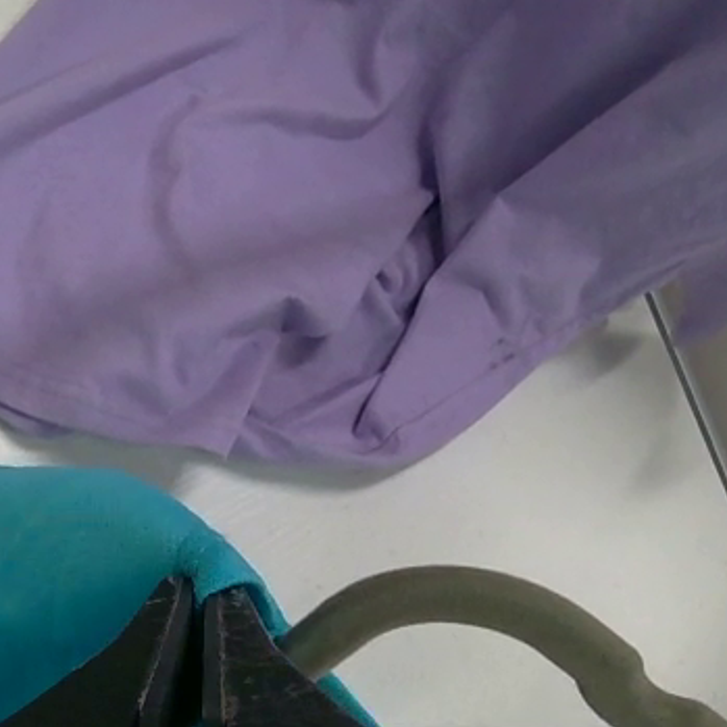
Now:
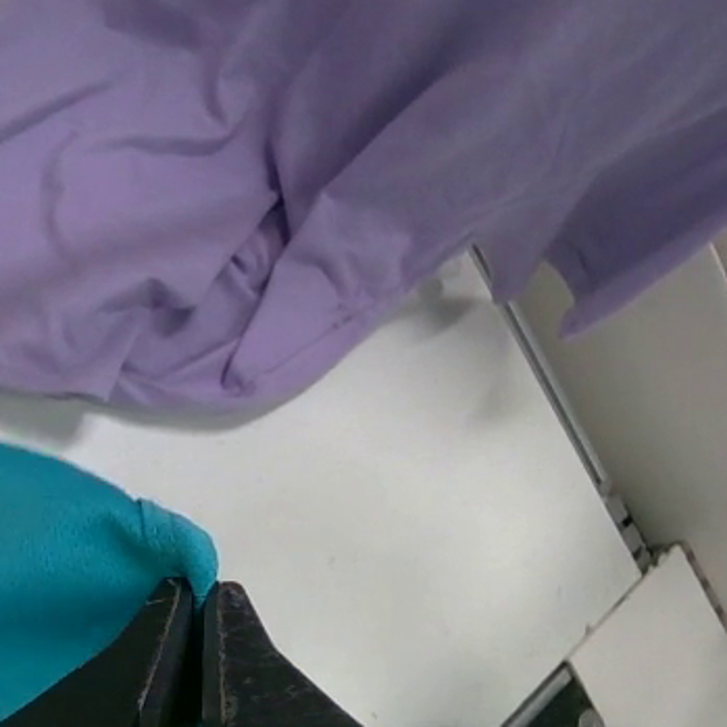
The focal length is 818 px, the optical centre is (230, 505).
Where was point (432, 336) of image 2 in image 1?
[593, 379]
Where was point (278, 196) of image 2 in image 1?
[433, 197]
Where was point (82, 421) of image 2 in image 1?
[183, 472]
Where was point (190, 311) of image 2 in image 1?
[324, 338]
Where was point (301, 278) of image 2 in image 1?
[457, 303]
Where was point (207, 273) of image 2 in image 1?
[351, 293]
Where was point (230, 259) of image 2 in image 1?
[375, 275]
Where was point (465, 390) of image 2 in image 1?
[625, 447]
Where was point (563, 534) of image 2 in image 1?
[722, 626]
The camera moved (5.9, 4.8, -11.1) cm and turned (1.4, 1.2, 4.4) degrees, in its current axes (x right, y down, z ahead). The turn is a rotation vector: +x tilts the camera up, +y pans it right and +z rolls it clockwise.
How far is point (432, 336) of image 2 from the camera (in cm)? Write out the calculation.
Match in image 1: (593, 379)
Lens distortion: small
Without the rotation = (593, 379) rotated by (-1.4, -1.2, -4.4) degrees = (562, 374)
Disparity in x = 562 - 432 = 130 px
Pixels from centre = 562 - 230 = 332 px
Depth = (focal length * move right - pixels from centre * move ahead) / disparity = (818 * 5.9 - 332 * (-11.1)) / 130 = (4826.2 - (-3685.2)) / 130 = 8511.4 / 130 = 65.5 cm
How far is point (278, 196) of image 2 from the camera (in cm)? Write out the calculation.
Match in image 1: (433, 197)
Lens distortion: small
Without the rotation = (433, 197) rotated by (-1.4, -1.2, -4.4) degrees = (390, 207)
Disparity in x = 390 - 278 = 112 px
Pixels from centre = 390 - 230 = 160 px
Depth = (focal length * move right - pixels from centre * move ahead) / disparity = (818 * 5.9 - 160 * (-11.1)) / 112 = (4826.2 - (-1776)) / 112 = 6602.2 / 112 = 58.9 cm
